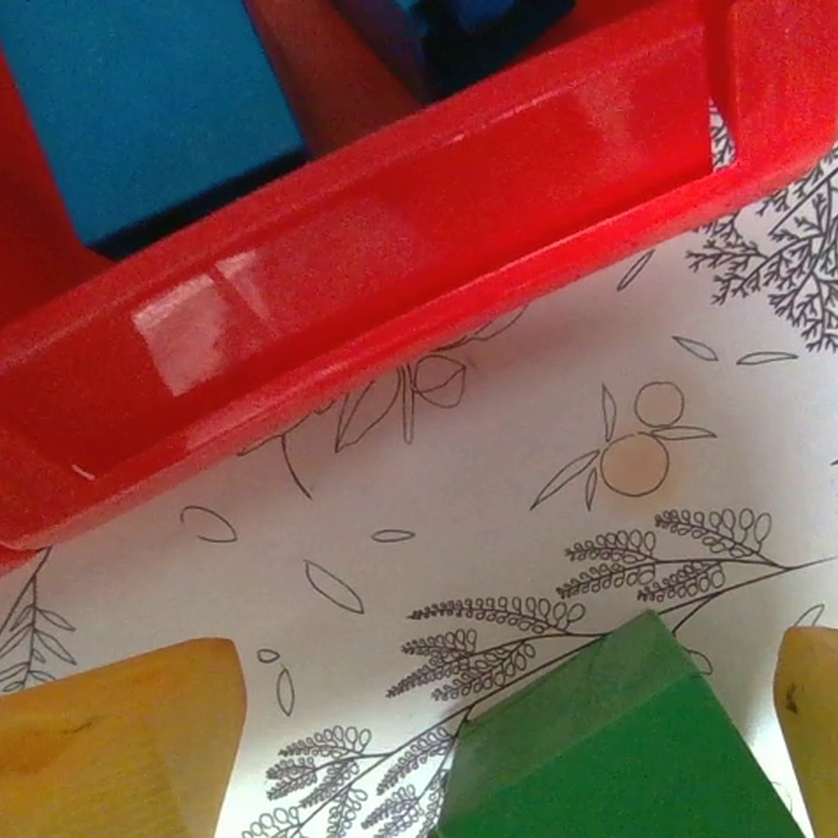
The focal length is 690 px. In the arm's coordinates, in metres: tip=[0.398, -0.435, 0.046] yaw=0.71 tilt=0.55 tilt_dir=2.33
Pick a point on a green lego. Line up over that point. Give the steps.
Green lego: at (631, 754)
Going straight down, the gripper lands at: (511, 632)
Error right in the picture ≈ 0.015 m
Error up in the picture ≈ -0.007 m
Picture right, in the arm's axes = (cos(yaw), sin(yaw)) = (cos(0.71), sin(0.71)) = (0.758, 0.652)
Picture up, in the arm's axes = (-sin(yaw), cos(yaw)) = (-0.652, 0.758)
Move = error right × picture right + error up × picture up = 0.015 × (0.758, 0.652) + (-0.007) × (-0.652, 0.758) = (0.016, 0.004) m
Goal = tip + move = (0.398, -0.435) + (0.016, 0.004) = (0.414, -0.431) m
Length of the move = √(0.016² + 0.004²) = 0.016 m
Lined up before the move (within 0.02 m)? 0.016 < 0.02, so yes
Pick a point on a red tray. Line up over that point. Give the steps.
Red tray: at (367, 257)
Going straight down, the gripper lands at: (511, 632)
Error right in the picture ≈ -0.015 m
Error up in the picture ≈ 0.051 m
Picture right, in the arm's axes = (cos(yaw), sin(yaw)) = (cos(0.71), sin(0.71)) = (0.758, 0.652)
Picture up, in the arm's axes = (-sin(yaw), cos(yaw)) = (-0.652, 0.758)
Move = error right × picture right + error up × picture up = -0.015 × (0.758, 0.652) + 0.051 × (-0.652, 0.758) = (-0.045, 0.029) m
Goal = tip + move = (0.398, -0.435) + (-0.045, 0.029) = (0.353, -0.406) m
Length of the move = √((-0.045)² + 0.029²) = 0.054 m
Lined up before the move (within 0.02 m)? 0.054 ≥ 0.02, so no
